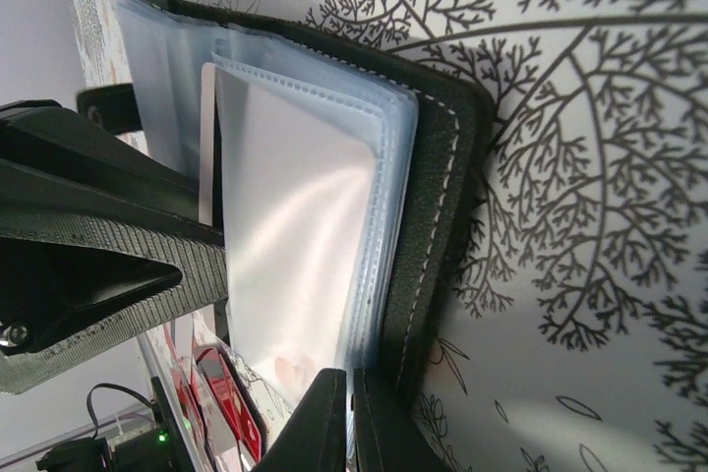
<question>I need to center on the black card holder at (457, 112). Shift left or right?
[A] left
[B] right</question>
<answer>[B] right</answer>
<question>How far should the fingers shift up or down, in the wrist frame, to be in line with the black card holder at (457, 112)?
[A] 62 mm up
[B] 62 mm down</question>
<answer>[A] 62 mm up</answer>
